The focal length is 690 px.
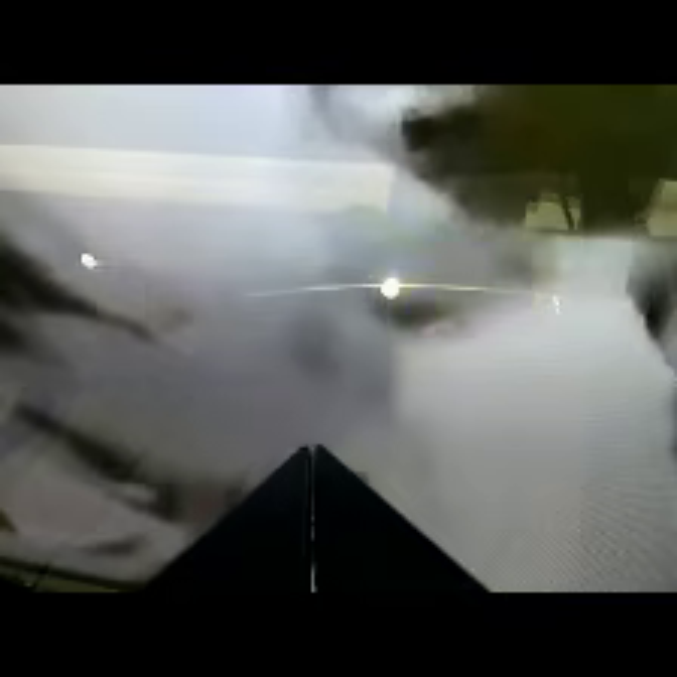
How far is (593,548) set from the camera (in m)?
0.257

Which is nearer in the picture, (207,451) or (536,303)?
(536,303)

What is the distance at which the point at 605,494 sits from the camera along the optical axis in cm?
23.8

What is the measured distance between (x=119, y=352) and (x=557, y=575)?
19.0cm

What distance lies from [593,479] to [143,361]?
0.163m

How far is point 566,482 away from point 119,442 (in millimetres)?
176

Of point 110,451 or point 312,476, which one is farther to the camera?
point 110,451

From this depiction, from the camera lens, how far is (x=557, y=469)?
0.778ft

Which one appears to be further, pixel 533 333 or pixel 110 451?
pixel 110 451

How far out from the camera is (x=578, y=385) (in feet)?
0.695

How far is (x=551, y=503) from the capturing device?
0.248 meters

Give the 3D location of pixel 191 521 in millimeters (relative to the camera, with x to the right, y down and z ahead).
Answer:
(-47, 67, 318)

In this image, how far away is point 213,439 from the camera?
274 millimetres

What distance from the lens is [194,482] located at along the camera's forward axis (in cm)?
29.7

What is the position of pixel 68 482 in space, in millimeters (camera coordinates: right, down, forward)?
(-105, 49, 322)

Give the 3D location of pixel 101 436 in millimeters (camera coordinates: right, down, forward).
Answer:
(-81, 26, 292)

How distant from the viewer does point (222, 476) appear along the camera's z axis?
28.8 cm

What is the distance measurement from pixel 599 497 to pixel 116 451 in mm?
191

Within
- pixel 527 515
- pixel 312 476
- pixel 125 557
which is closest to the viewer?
pixel 312 476

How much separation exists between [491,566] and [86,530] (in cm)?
19.5

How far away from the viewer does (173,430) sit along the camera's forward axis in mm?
277

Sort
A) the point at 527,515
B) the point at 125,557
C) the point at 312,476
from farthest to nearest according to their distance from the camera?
1. the point at 125,557
2. the point at 527,515
3. the point at 312,476
